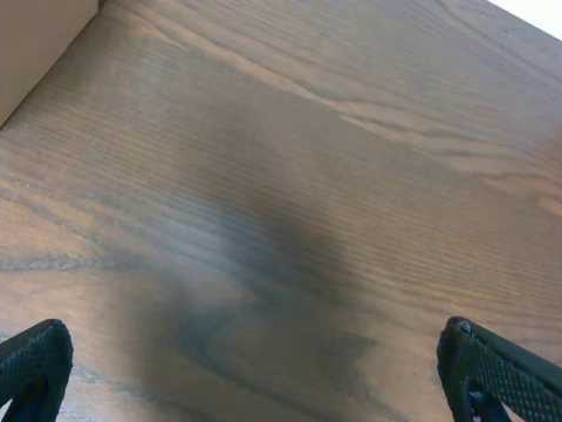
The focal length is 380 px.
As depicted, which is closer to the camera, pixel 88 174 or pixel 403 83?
pixel 88 174

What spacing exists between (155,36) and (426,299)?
0.962ft

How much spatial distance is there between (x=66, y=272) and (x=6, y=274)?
2.9cm

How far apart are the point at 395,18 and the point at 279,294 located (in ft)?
1.205

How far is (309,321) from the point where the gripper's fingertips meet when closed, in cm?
15.9

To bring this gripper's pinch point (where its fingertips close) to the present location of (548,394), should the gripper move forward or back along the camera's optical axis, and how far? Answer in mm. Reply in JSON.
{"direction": "back", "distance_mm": 31}

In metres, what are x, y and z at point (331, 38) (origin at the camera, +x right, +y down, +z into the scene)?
(0.050, -0.173, 0.384)

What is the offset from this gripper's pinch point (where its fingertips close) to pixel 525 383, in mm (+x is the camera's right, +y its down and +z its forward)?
(49, -5, -27)

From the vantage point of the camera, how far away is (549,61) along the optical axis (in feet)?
1.812

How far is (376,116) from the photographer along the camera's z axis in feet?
1.176

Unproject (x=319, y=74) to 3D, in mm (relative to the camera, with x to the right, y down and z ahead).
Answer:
(34, -126, 353)

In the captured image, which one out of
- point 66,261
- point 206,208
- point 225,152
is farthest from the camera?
point 225,152

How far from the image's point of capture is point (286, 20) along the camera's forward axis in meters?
0.369

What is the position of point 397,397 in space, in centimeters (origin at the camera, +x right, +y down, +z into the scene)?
(7.4, 12.0, 24.9)

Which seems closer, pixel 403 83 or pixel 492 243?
pixel 492 243

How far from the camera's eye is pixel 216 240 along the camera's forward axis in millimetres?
244

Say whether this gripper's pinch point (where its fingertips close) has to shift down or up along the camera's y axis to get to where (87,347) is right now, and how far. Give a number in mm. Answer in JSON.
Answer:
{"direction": "down", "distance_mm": 37}

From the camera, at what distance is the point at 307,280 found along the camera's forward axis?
0.258 m

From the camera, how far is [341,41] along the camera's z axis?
15.25 inches

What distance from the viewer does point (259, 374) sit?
0.221 metres

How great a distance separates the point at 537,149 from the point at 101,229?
45.7 cm

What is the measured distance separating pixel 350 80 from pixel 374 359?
0.816 ft

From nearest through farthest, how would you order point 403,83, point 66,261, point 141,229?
point 66,261
point 141,229
point 403,83

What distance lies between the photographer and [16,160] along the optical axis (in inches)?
8.44

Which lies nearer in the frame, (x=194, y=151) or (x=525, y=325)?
(x=194, y=151)

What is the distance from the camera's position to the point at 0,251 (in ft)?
0.629
